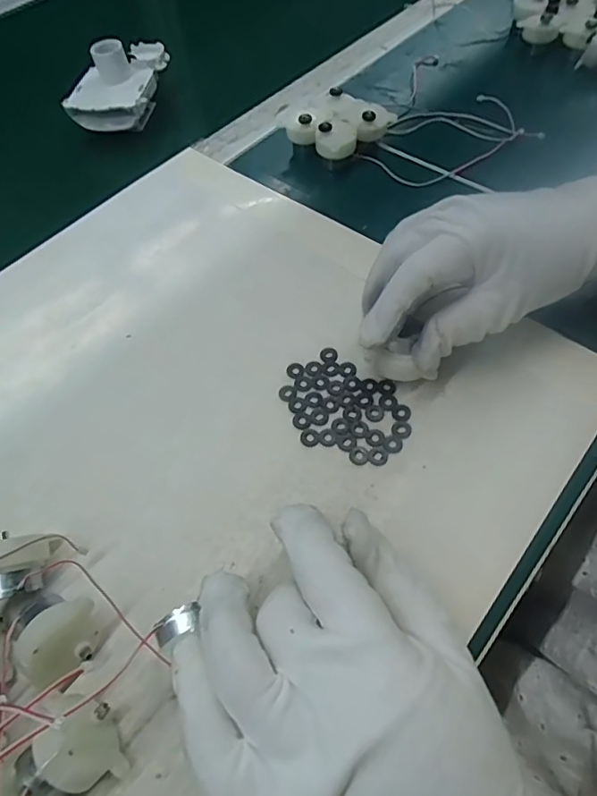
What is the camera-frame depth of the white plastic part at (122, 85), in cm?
44.5
